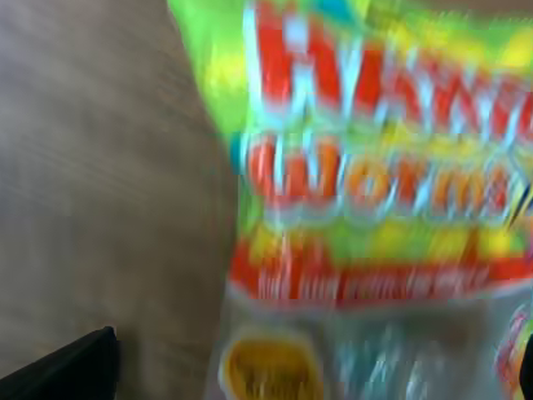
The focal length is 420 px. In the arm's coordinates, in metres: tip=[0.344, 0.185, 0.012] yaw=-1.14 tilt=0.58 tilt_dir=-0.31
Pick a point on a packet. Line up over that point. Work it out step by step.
Packet: at (408, 115)
Going straight down, the gripper lands at: (318, 353)
Error right in the image ≈ 0.018 m
Error up in the image ≈ 0.053 m
Image right, in the arm's axes = (cos(yaw), sin(yaw)) = (cos(-1.14), sin(-1.14)) = (0.418, -0.909)
Image up, in the arm's axes = (-sin(yaw), cos(yaw)) = (0.909, 0.418)
Move = error right · image right + error up · image up = 0.018 · (0.418, -0.909) + 0.053 · (0.909, 0.418) = (0.056, 0.006) m
Target = tip + move = (0.344, 0.185) + (0.056, 0.006) = (0.400, 0.191) m
Length of the move = √(0.056² + 0.006²) = 0.056 m
Lined up to begin with (within 0.02 m)? 0.056 ≥ 0.02, so no
